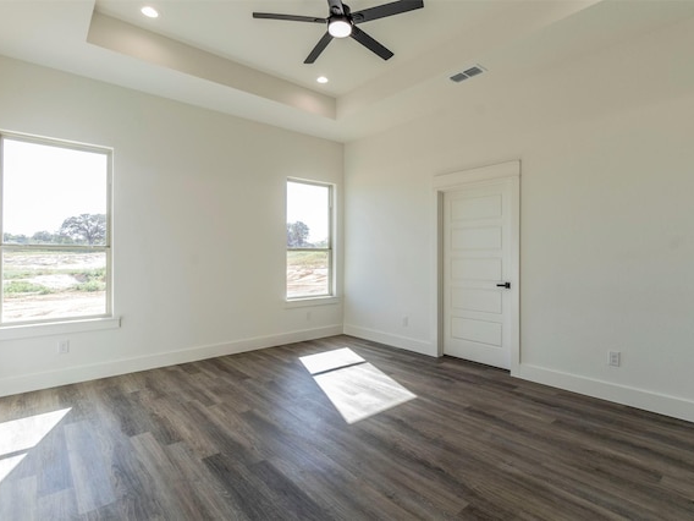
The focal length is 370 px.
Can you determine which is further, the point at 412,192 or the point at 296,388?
the point at 412,192

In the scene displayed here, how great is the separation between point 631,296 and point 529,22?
2.49 meters

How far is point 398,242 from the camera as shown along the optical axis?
5.29 m

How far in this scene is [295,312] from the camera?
559cm

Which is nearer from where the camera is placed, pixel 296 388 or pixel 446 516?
pixel 446 516

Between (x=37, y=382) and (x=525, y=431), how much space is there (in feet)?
14.6

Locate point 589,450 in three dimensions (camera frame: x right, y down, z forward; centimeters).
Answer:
(164, 129, 246)

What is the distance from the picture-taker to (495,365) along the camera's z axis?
4298mm

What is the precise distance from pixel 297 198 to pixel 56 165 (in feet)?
9.48

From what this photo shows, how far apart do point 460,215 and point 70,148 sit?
443cm

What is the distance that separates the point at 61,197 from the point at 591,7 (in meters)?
5.07

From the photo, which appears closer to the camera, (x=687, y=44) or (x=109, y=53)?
(x=687, y=44)

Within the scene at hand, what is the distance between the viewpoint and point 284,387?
12.2ft

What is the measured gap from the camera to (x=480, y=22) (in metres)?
3.32

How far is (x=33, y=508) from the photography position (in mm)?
1959

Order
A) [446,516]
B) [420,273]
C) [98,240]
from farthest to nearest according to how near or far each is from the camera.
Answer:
[420,273]
[98,240]
[446,516]

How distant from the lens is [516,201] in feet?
13.0

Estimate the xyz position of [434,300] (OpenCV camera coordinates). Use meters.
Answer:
(1.15, 0.52, 4.83)

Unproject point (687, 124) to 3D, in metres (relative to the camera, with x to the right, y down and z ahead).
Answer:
(2.73, -1.09, 2.89)

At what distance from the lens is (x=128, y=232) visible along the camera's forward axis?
4.17 m

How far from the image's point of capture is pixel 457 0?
121 inches

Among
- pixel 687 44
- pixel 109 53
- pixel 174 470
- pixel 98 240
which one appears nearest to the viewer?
pixel 174 470

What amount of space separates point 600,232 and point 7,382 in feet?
18.7
